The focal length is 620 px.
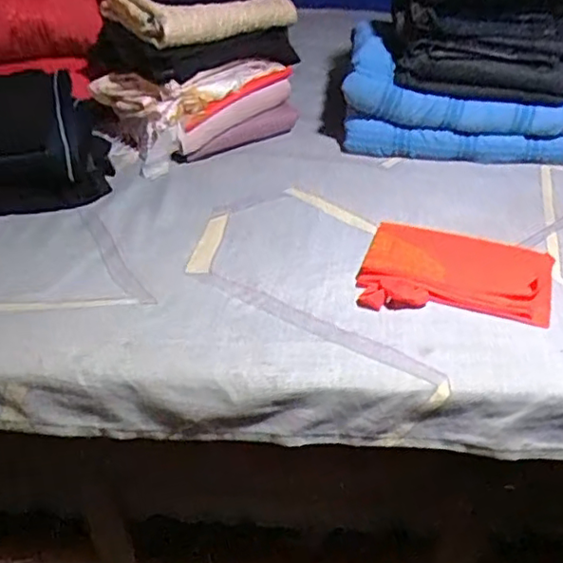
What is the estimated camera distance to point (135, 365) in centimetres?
71.1

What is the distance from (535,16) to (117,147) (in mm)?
711

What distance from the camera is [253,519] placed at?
88.8cm

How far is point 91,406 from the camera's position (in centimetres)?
72.3

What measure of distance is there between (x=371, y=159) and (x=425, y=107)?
0.127m

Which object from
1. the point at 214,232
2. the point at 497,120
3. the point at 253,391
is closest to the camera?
the point at 253,391

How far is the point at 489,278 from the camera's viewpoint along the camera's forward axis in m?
0.792

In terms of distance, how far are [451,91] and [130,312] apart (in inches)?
24.73

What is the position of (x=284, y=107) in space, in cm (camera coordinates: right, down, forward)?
(0.5, -33.0, 119.4)

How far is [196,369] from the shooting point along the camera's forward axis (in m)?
0.710

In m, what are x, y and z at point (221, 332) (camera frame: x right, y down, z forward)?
(-0.072, 0.062, 0.747)

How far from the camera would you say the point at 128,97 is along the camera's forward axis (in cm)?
108.0

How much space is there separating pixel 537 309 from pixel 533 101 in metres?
0.420

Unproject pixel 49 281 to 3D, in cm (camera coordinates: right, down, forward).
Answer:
(-31.0, 0.0, 83.4)

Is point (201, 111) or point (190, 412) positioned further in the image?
point (201, 111)

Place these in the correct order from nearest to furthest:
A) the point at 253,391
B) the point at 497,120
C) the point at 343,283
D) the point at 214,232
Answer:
the point at 253,391 → the point at 343,283 → the point at 214,232 → the point at 497,120

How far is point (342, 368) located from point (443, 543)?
0.393 meters

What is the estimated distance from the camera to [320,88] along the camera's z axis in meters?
1.305

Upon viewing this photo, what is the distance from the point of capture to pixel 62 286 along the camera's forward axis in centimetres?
82.3

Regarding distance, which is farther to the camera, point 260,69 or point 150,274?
point 260,69

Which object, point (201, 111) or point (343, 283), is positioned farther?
point (201, 111)

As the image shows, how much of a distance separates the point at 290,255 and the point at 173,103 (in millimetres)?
361

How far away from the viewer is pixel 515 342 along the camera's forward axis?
2.383 ft
